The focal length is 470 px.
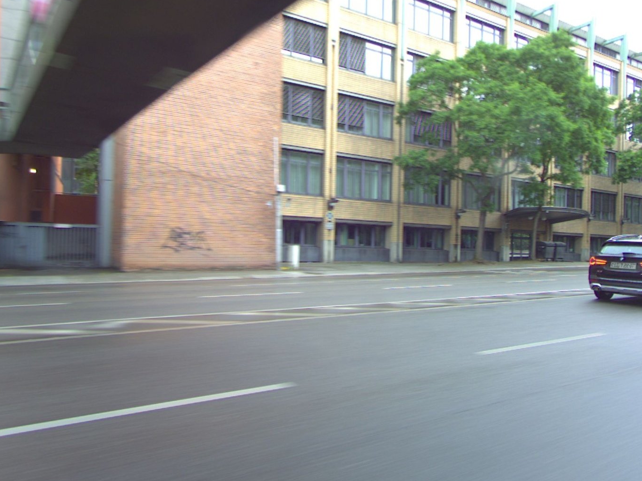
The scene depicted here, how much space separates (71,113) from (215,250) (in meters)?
10.0

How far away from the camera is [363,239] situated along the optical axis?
33372 mm

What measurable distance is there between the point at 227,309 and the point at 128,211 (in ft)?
41.4

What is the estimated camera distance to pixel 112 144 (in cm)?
2188

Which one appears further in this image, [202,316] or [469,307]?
[469,307]

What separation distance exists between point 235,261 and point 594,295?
14.8 metres

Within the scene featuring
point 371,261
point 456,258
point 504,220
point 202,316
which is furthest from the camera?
point 504,220

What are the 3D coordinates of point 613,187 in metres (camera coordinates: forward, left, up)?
(49.59, -29.67, 5.26)

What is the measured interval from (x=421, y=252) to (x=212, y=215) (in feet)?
62.6

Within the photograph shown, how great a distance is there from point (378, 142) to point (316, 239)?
8063mm

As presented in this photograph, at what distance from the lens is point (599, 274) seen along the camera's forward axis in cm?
1133

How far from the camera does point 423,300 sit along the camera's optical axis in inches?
421

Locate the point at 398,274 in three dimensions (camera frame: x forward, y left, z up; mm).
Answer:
(19195, -3096, -1346)

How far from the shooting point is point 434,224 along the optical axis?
3728 centimetres

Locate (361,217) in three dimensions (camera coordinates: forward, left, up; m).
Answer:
(32.13, -2.71, 1.49)

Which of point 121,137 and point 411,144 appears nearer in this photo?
point 121,137

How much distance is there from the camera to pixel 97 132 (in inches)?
564

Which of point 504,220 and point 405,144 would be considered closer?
point 405,144

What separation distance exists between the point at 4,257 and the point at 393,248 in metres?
23.6

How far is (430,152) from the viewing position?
29.2 m

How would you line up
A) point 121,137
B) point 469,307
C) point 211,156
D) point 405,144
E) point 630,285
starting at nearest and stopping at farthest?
point 469,307
point 630,285
point 121,137
point 211,156
point 405,144

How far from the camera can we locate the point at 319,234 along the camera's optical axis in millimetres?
30505

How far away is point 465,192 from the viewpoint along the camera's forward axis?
125ft
